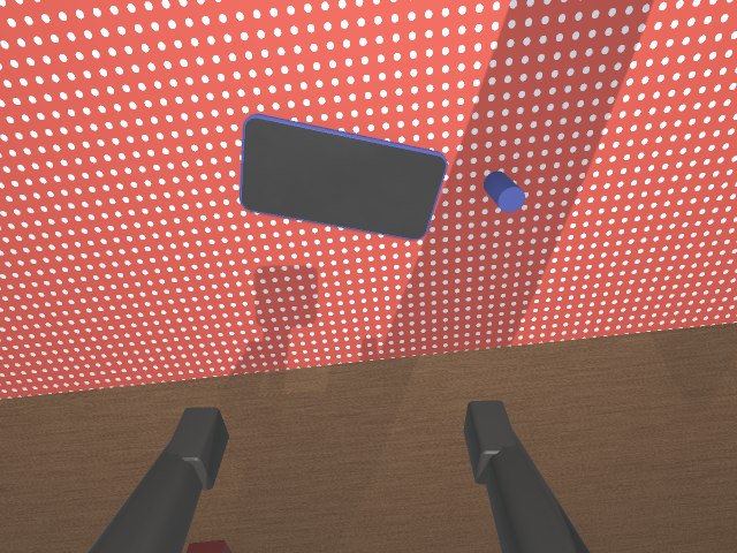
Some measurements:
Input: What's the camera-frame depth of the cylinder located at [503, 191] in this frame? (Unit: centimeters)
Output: From where the picture was taken, the cylinder located at [503, 191] is about 29.3 cm away.
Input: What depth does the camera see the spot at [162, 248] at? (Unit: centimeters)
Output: The spot at [162, 248] has a depth from the camera of 34.8 cm.
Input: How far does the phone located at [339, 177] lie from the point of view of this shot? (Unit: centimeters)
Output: The depth of the phone located at [339, 177] is 31.4 cm.
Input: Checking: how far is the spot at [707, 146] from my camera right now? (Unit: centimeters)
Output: The distance between the camera and the spot at [707, 146] comes out to 32.1 cm.
